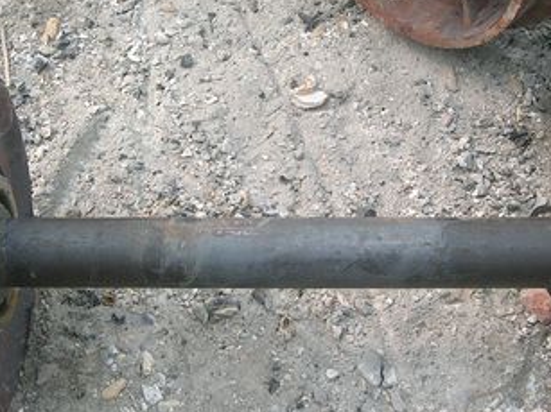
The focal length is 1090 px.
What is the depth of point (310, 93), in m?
1.270
